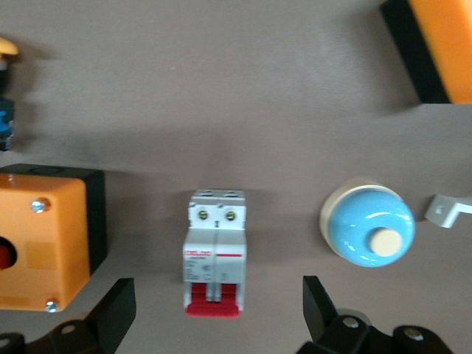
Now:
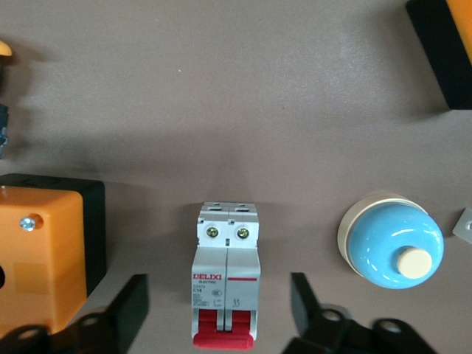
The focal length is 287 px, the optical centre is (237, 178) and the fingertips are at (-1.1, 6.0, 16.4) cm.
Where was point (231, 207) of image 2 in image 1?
[221, 193]
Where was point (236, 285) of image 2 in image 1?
[224, 260]
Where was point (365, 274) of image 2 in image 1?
[344, 254]
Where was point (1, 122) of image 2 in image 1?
[8, 116]
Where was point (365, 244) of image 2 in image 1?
[343, 226]
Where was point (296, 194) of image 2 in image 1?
[282, 181]
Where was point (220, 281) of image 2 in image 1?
[210, 257]
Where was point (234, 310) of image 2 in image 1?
[222, 283]
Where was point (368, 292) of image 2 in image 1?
[347, 271]
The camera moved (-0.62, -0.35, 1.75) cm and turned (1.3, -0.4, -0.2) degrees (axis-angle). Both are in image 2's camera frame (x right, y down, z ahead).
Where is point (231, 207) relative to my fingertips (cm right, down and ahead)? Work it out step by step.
Match in image 1: (221, 193)
Lens distortion: small
Corrected for the turn = (221, 193) rotated by (-1.3, 0.4, 0.2) degrees = (223, 199)
Parallax in x = 223 − 231 = -8 px, too small to triangulate
Estimated depth ≈ 19.1 cm
Right of the camera = (x − centre x) × depth / focal length = (231 − 237) × 19.1 / 287 = -0.4 cm
Down from the camera = (y − centre y) × depth / focal length = (207 − 178) × 19.1 / 287 = 1.9 cm
From the fingertips = (right, down, depth) − fingertips = (-0.4, 1.9, 19.1) − (-1.1, 6.0, 16.4) = (0.7, -4.1, 2.7) cm
Would closing now pinch that exact spot? no
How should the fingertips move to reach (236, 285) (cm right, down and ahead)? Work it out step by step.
Match in image 1: (224, 260)
Lens distortion: small
Corrected for the turn = (224, 260) rotated by (-1.3, 0.4, 0.2) degrees = (226, 267)
Parallax in y = 267 − 285 = -18 px
Pixels from centre = 267 − 178 = 89 px
Depth = (focal length × move down − pixels from centre × move ahead) / parallax = (287 × (-0.35) − 89 × 1.75) / (-18) = (-100.45 − 155.75) / (-18) = -256.2 / (-18) = 14.2 cm
Right of the camera = (x − centre x) × depth / focal length = (236 − 237) × 14.2 / 287 = 0.0 cm
Down from the camera = (y − centre y) × depth / focal length = (285 − 178) × 14.2 / 287 = 5.3 cm
From the fingertips = (right, down, depth) − fingertips = (0.0, 5.3, 14.2) − (-1.1, 6.0, 16.4) = (1.1, -0.7, -2.2) cm
Would closing now pinch that exact spot? yes
